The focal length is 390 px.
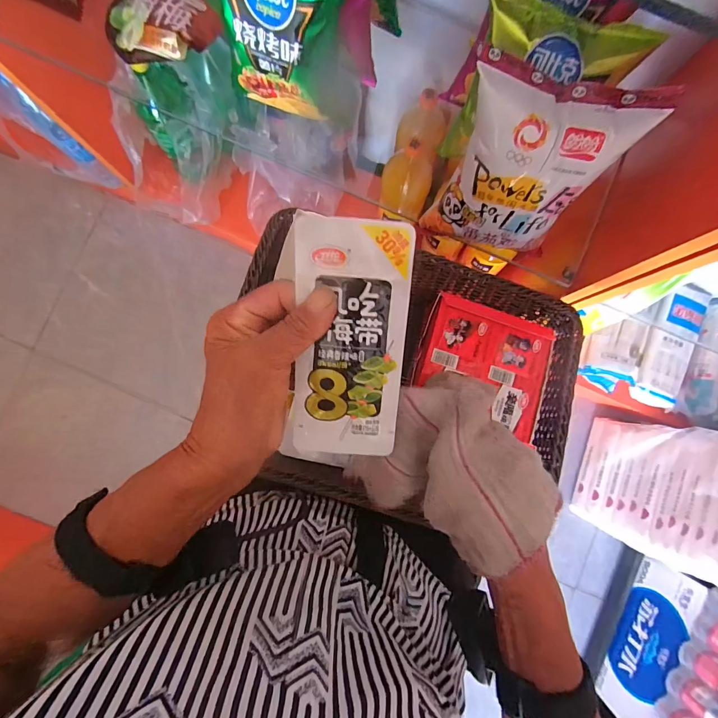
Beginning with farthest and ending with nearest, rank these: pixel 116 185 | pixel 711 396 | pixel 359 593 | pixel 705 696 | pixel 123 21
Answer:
pixel 116 185 > pixel 711 396 > pixel 705 696 > pixel 123 21 > pixel 359 593

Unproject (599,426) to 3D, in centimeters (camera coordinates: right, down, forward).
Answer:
(59.1, 16.6, 95.0)

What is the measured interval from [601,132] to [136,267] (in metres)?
1.06

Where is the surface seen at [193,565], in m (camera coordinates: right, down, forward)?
(-0.119, 0.149, 0.278)

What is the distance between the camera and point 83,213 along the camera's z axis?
1046 mm

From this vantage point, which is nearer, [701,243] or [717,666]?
[701,243]

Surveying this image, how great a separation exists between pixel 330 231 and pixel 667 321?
92.0 cm

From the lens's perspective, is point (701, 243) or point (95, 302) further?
point (95, 302)

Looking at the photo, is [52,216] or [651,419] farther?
[52,216]

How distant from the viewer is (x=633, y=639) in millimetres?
851

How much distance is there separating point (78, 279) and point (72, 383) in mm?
278

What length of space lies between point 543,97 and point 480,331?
8.76 inches

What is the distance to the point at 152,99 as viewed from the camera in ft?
2.23

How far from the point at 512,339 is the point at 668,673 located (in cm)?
83.1

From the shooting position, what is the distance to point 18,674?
0.775 ft

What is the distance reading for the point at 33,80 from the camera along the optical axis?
597 mm

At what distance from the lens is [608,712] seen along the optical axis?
83.6 cm

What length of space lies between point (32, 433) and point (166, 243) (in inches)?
23.86

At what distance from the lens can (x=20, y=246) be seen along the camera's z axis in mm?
1059

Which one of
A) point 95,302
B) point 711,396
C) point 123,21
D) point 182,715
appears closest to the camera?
point 182,715

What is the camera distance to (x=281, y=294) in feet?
0.77

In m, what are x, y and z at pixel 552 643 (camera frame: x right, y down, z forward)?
(0.128, 0.188, 0.255)

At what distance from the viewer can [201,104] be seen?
2.339 feet
